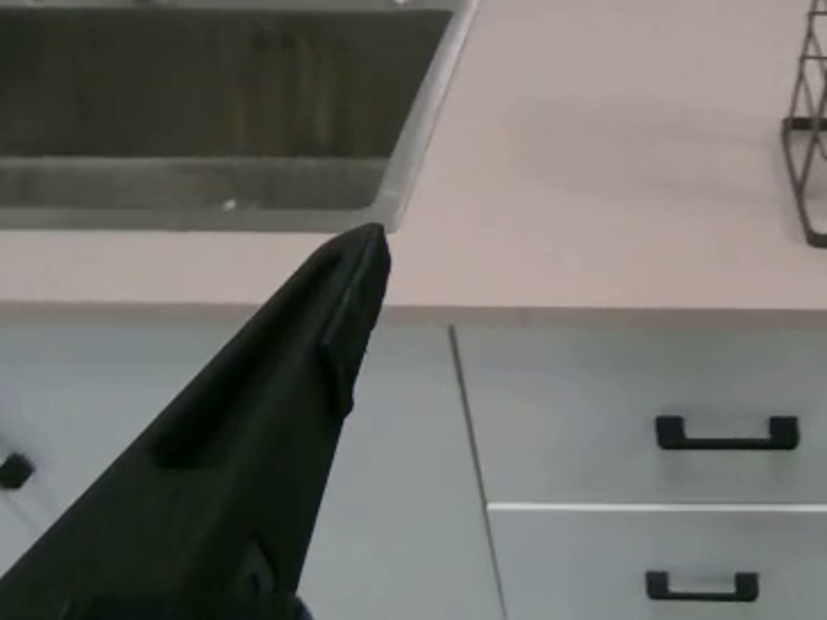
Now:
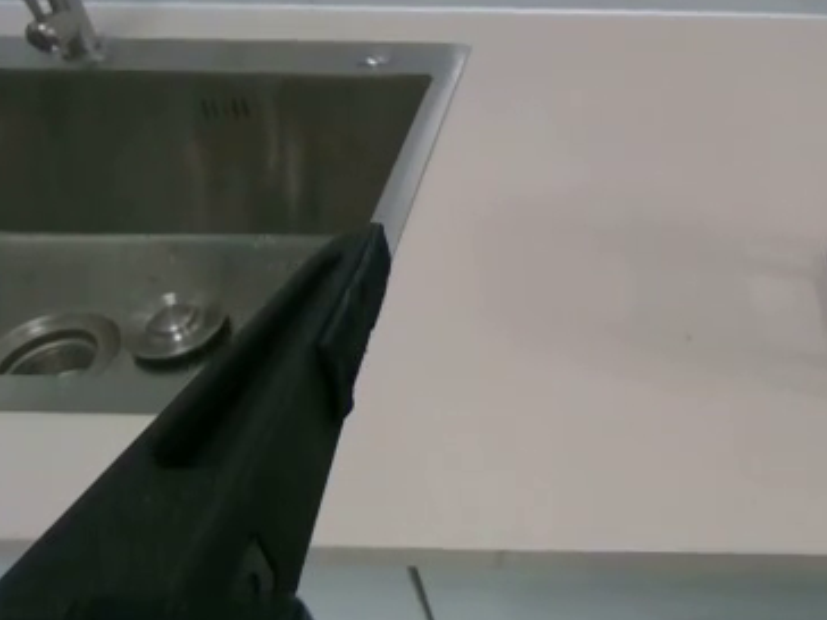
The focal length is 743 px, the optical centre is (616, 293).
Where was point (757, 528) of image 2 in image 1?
[716, 294]
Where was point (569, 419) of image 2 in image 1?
[573, 231]
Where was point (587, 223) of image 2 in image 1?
[584, 111]
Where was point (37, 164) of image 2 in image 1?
[109, 93]
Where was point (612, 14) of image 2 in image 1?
out of view
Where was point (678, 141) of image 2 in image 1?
[658, 57]
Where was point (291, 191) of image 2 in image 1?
[328, 116]
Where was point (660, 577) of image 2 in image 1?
[644, 336]
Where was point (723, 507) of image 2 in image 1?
[691, 282]
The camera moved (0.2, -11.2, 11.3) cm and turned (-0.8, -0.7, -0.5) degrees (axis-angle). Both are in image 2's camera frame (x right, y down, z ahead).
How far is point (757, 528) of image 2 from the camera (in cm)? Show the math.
Match in image 1: (716, 294)
Lens distortion: small
Without the rotation = (716, 294) rotated by (0.8, 0.7, 0.5) degrees = (725, 285)
Disparity in y = 285 - 528 = -243 px
Pixels from centre = 285 - 293 = -8 px
Depth = (focal length * move down - pixels from centre * move ahead) / disparity = (743 * (-11.2) - (-8) * 11.3) / (-243) = (-8321.6 - (-90.4)) / (-243) = -8231.2 / (-243) = 33.9 cm
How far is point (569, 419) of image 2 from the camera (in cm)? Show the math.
Match in image 1: (573, 231)
Lens distortion: small
Without the rotation = (573, 231) rotated by (0.8, 0.7, 0.5) degrees = (583, 220)
Disparity in y = 220 - 419 = -199 px
Pixels from centre = 220 - 293 = -73 px
Depth = (focal length * move down - pixels from centre * move ahead) / disparity = (743 * (-11.2) - (-73) * 11.3) / (-199) = (-8321.6 - (-824.9)) / (-199) = -7496.7 / (-199) = 37.7 cm
